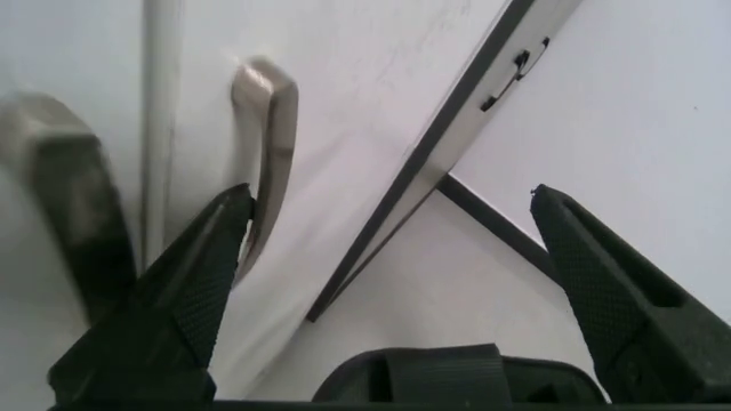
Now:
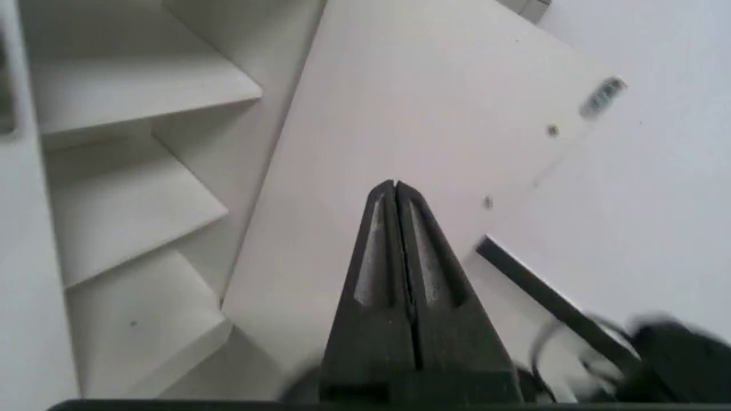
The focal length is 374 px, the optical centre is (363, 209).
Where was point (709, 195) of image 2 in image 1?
out of view
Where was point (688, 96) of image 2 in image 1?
out of view
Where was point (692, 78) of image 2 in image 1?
out of view
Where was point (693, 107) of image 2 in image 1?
out of view
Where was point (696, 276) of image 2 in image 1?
out of view
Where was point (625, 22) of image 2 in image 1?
out of view
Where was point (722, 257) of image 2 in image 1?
out of view
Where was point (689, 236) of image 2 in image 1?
out of view
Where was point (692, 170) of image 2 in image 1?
out of view
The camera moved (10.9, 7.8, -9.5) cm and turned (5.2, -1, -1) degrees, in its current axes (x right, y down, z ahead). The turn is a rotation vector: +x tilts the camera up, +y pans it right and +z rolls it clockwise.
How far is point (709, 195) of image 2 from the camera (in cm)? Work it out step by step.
Match in image 1: out of view, so can't triangulate
Depth ≈ 106.5 cm
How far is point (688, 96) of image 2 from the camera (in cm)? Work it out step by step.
Match in image 1: out of view, so can't triangulate
Depth ≈ 99.5 cm
